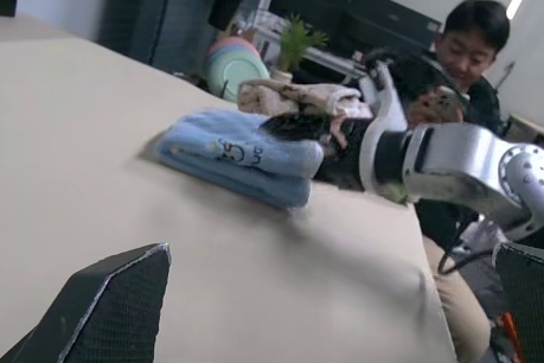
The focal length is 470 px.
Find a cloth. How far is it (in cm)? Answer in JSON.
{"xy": [219, 146], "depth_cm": 46.2}
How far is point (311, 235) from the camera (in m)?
0.448
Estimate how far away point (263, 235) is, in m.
0.411
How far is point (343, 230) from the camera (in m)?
0.490
